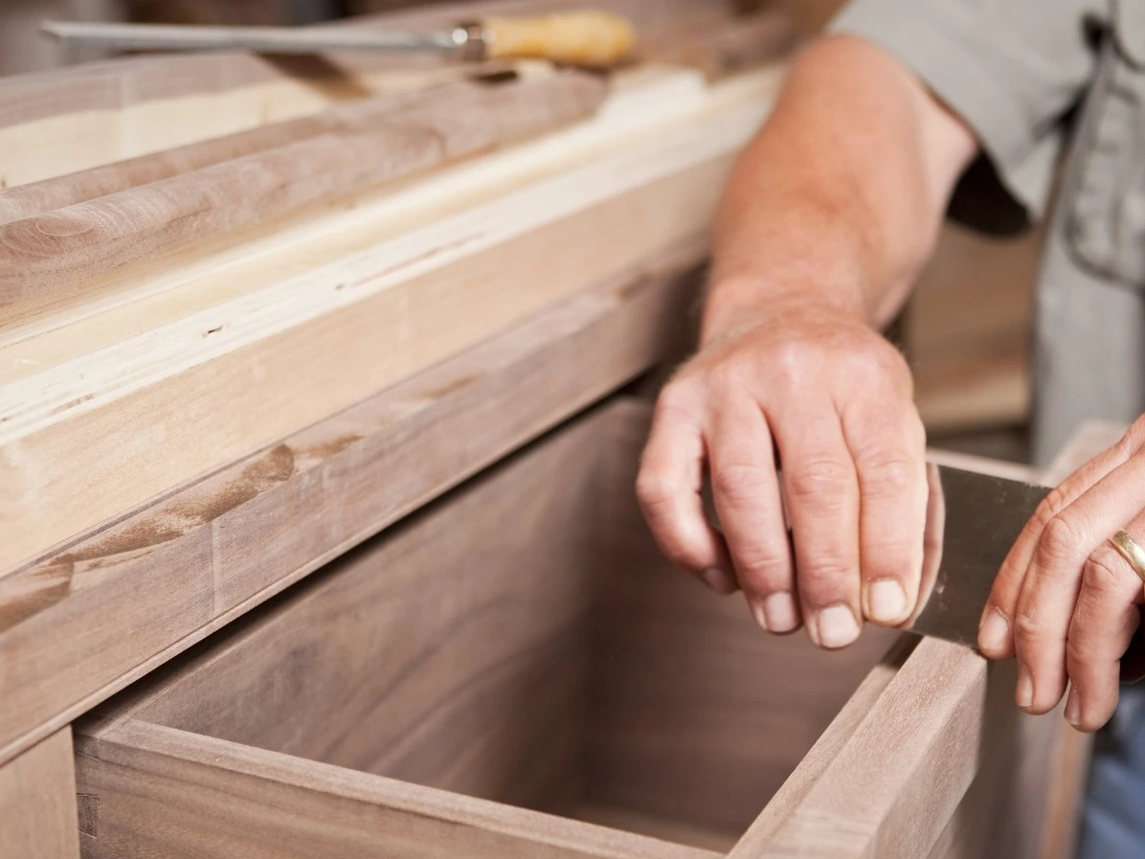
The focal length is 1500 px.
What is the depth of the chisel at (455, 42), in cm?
93.0
